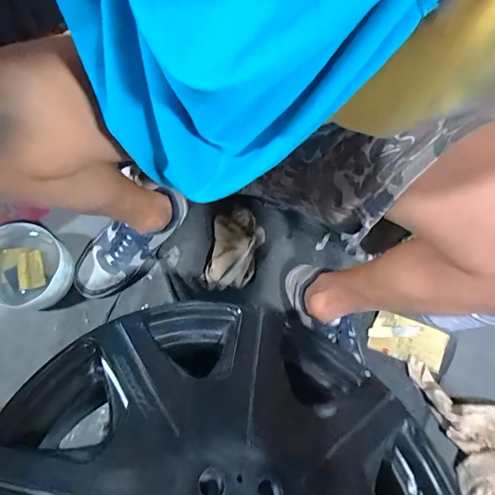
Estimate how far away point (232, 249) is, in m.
0.706
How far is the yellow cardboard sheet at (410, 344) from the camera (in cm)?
72.9
